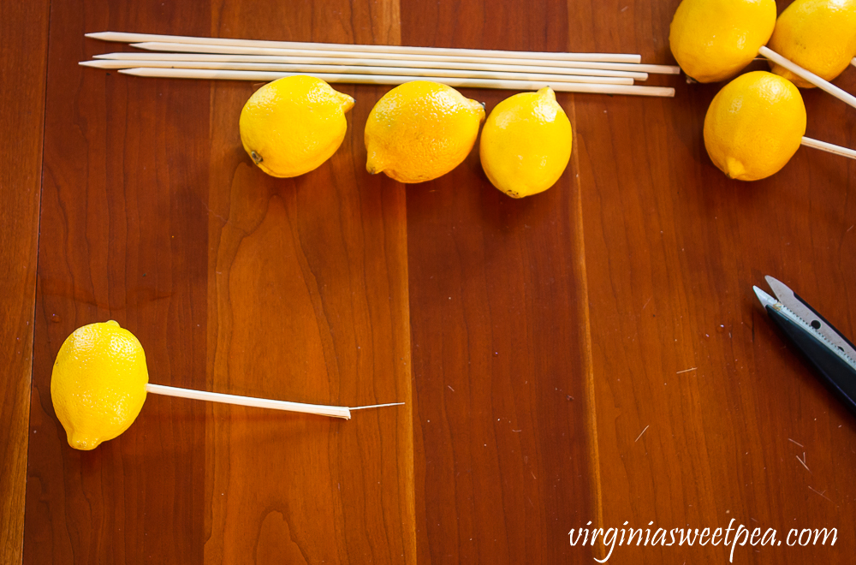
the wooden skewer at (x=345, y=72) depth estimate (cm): 55
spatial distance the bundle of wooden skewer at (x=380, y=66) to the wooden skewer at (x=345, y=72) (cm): 2
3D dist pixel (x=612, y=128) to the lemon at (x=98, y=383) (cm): 33
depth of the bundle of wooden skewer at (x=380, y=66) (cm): 55
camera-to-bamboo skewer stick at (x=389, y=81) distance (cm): 55
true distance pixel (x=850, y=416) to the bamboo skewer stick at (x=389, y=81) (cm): 33
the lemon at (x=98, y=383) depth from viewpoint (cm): 48
